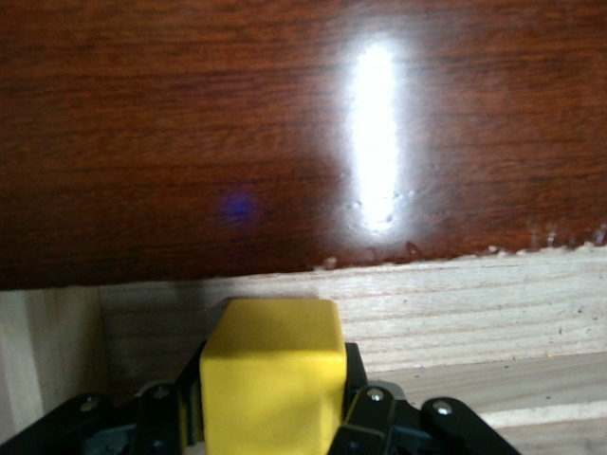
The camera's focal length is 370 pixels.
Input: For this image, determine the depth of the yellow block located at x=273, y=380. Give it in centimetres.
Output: Around 12.2 centimetres
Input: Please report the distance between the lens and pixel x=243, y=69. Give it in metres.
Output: Around 0.083 metres
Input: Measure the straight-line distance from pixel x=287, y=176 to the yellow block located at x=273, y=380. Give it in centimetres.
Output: Around 7.2 centimetres
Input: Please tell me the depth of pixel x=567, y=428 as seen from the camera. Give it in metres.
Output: Around 0.162 metres
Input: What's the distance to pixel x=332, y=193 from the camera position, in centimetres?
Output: Around 8.9 centimetres
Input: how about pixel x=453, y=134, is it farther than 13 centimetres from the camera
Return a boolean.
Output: False
